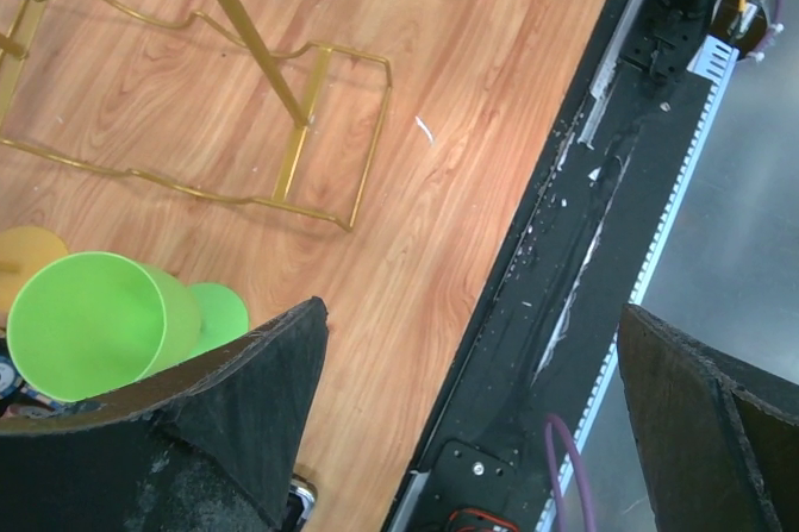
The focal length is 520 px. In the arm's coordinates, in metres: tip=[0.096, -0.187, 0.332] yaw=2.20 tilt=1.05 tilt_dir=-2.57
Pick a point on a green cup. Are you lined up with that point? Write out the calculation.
Green cup: pixel (103, 326)
Spot straight below the gripper: (434, 324)
Offset right in the picture ≈ -0.225 m
Offset up in the picture ≈ -0.005 m
Picture right, in the arm's axes = (cos(yaw), sin(yaw)) = (cos(2.20), sin(2.20)) = (-0.589, 0.808)
Picture up, in the arm's axes = (-sin(yaw), cos(yaw)) = (-0.808, -0.589)
Move = offset right × picture right + offset up × picture up = -0.225 × (-0.589, 0.808) + (-0.005) × (-0.808, -0.589) = (0.137, -0.179) m
Goal = tip + move = (0.096, -0.187) + (0.137, -0.179) = (0.233, -0.366) m
Length of the move = √(0.137² + (-0.179)²) = 0.225 m
Lined up (within 0.02 m)? 0.225 ≥ 0.02, so no
